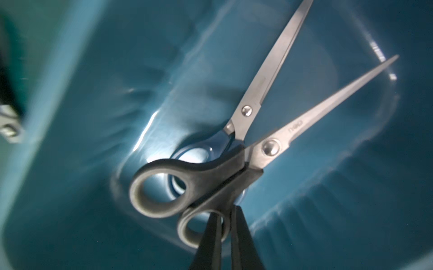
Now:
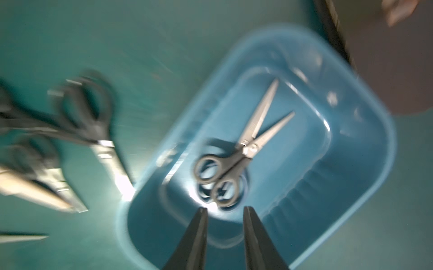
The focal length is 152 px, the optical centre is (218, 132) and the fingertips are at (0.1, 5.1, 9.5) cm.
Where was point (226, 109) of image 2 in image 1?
[214, 47]
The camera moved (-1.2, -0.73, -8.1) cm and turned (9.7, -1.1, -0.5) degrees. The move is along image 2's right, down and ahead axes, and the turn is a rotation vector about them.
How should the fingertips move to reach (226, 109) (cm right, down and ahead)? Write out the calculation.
Match in image 1: (214, 47)
Lens distortion: small
Corrected for the turn = (214, 47) rotated by (-9.7, 1.1, 0.5) degrees = (218, 78)
Disparity in y = 78 - 109 = -31 px
Pixels from centre = 78 - 132 = -54 px
Depth = (focal length · move down - pixels from centre · move ahead) / disparity = (152 · (-0.73) - (-54) · (-8.1)) / (-31) = (-110.96 - 437.4) / (-31) = -548.36 / (-31) = 17.7 cm
Right of the camera ≈ 0.9 cm
Down from the camera ≈ -2.5 cm
Offset = (right, down, depth) - fingertips = (0.9, -2.5, 17.7) - (0.1, 5.1, 9.5) = (0.8, -7.6, 8.2) cm
Would closing now pinch that exact spot? no
